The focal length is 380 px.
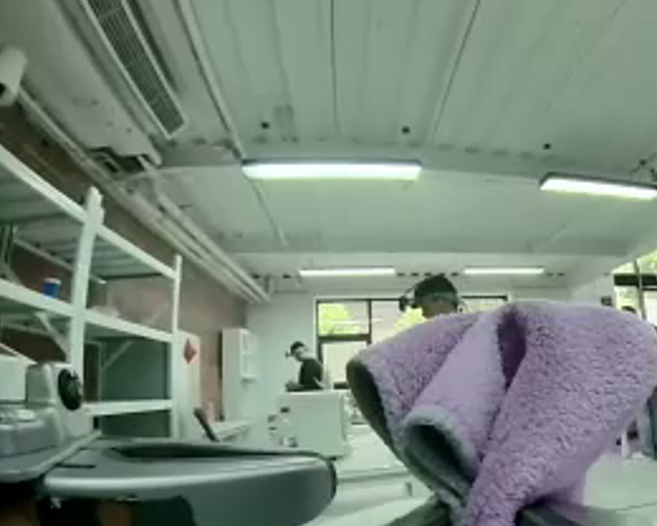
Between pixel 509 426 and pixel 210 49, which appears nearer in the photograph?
pixel 509 426

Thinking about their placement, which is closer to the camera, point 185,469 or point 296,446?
point 185,469

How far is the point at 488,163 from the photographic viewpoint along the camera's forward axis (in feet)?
10.698

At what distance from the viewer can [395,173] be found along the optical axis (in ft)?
9.809

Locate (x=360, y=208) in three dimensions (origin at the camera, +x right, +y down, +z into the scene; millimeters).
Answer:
(345, -628, 4470)

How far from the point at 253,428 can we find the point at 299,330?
1618 mm

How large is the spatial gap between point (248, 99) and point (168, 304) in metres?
1.643

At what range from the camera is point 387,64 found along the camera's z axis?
8.191 ft

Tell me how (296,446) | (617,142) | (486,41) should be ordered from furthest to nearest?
(617,142) > (486,41) > (296,446)

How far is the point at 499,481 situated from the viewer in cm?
7.9

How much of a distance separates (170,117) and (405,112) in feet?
5.552

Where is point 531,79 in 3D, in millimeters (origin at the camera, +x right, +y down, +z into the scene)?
(1346, -1381, 2347)

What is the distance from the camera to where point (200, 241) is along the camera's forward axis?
4379 millimetres

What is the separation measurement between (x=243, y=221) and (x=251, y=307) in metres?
1.809

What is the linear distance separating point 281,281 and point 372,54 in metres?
4.200

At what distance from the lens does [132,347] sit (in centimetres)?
291.7

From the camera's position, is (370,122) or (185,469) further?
(370,122)

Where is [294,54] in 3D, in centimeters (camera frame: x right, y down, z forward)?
(-29.1, -136.2, 250.4)

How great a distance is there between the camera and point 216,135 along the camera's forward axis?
133.59 inches

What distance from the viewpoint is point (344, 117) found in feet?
10.081

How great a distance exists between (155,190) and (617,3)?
363.9 cm

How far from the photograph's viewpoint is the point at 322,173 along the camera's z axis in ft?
10.026

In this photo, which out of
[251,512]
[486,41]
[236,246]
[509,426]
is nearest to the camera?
[509,426]
